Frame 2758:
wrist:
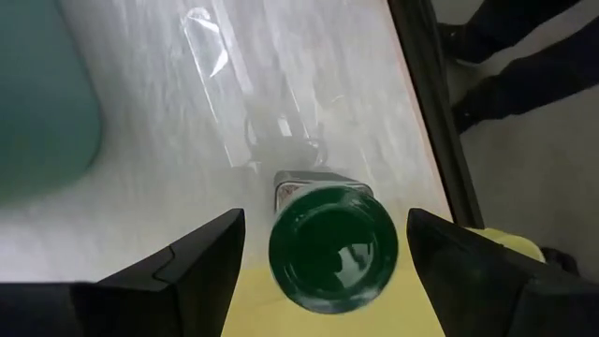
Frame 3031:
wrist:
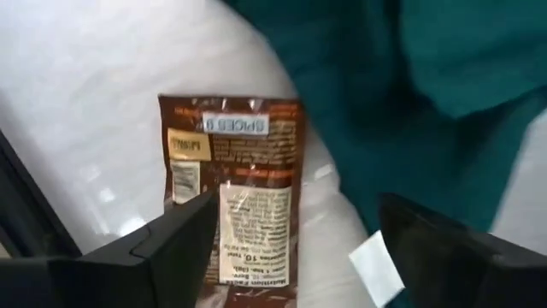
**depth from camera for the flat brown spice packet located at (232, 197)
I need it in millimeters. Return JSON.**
{"answer_mm": 154}

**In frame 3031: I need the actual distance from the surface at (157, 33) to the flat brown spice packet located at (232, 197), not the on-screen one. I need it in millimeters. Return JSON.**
{"answer_mm": 99}

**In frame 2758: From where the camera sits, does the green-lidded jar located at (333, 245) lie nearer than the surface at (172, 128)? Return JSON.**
{"answer": true}

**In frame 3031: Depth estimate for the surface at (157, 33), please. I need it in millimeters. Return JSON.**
{"answer_mm": 151}

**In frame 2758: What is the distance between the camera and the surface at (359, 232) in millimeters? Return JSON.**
{"answer_mm": 100}

